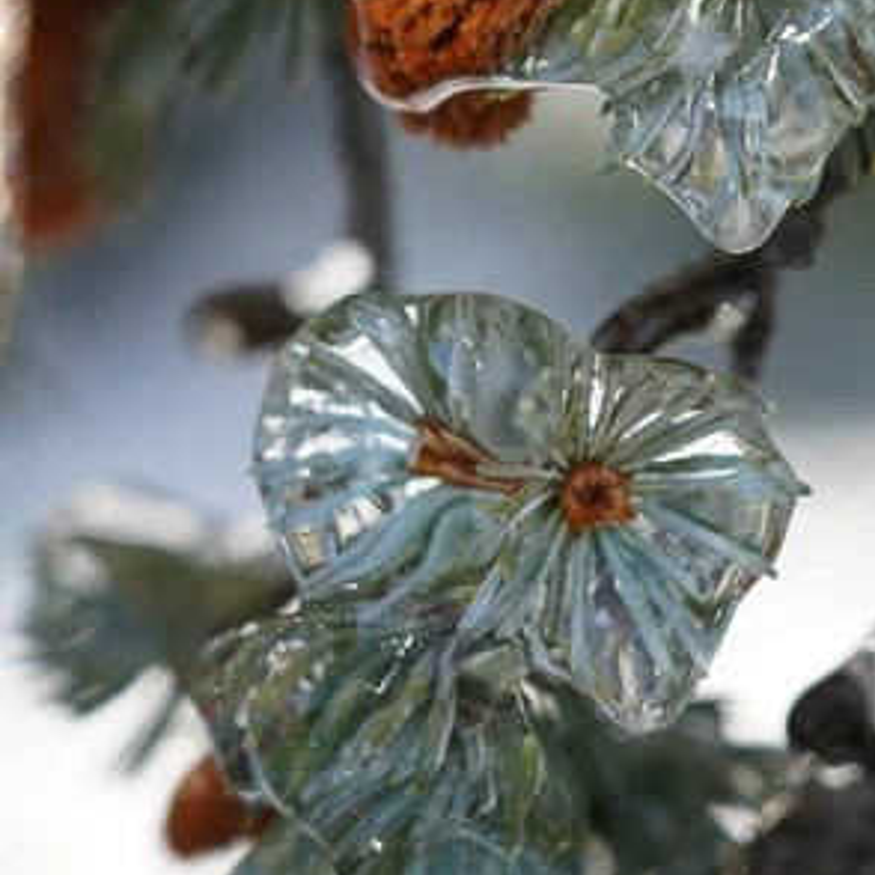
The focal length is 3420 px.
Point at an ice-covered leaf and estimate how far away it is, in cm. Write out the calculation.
Location: (519, 492)
Endpoints: (263, 409), (769, 569)
Size in the image = √((769 − 263)² + (569 − 409)²) = 531 px
Actual size ≈ 5.0 cm
Depth = focal length × actual size / size in the image = 3420 × 5.0 / 531 = 32.2 cm
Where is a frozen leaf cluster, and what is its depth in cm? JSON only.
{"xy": [471, 671], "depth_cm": 34.0}
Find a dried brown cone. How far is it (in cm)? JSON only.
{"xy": [66, 66], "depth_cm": 45.5}
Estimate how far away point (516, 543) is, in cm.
31.9
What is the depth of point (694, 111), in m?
0.308
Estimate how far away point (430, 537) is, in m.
0.323
